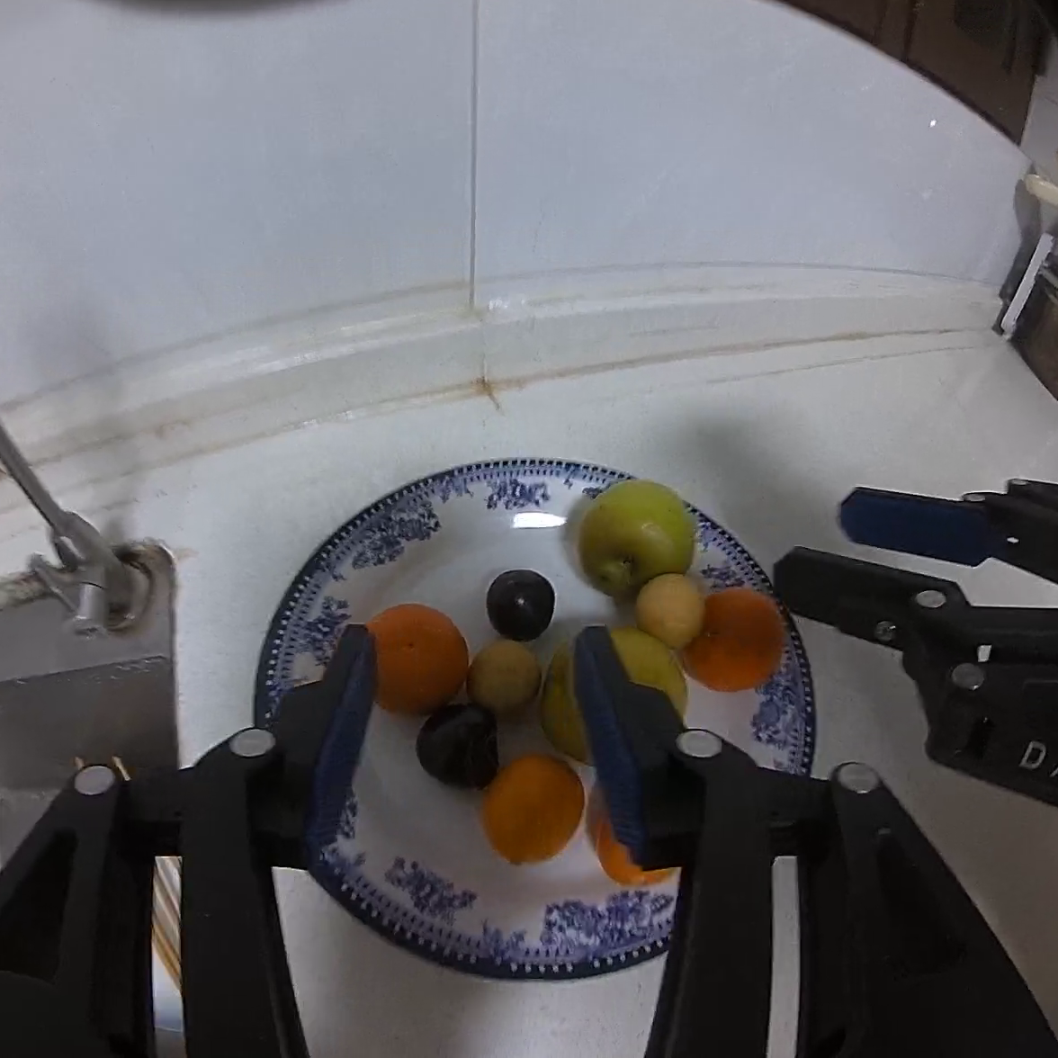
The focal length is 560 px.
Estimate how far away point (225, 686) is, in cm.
20.1
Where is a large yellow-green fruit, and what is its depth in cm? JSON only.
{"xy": [639, 532], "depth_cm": 19.9}
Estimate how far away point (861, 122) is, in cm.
23.9
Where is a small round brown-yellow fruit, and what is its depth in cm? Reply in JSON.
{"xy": [668, 605], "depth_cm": 18.4}
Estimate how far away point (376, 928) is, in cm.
13.4
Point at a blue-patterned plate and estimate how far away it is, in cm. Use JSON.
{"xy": [414, 869], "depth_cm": 15.3}
